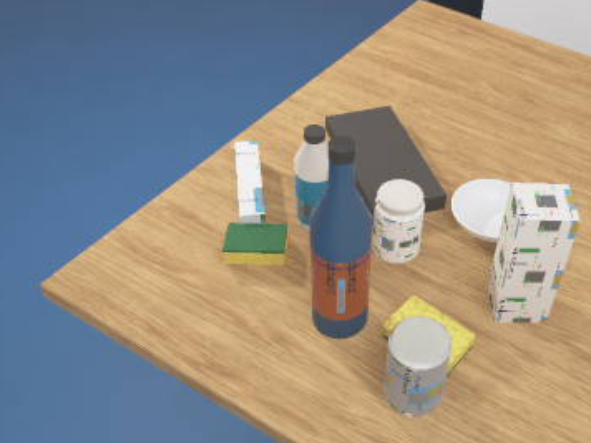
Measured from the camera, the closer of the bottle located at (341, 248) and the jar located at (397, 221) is the bottle.
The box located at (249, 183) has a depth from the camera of 1.097 metres.
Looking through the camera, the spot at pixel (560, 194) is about 0.819 metres away.
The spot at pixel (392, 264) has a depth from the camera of 1.020 metres.
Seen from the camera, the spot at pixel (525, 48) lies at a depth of 1.452 metres.
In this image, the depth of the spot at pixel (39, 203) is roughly 2.400 metres.
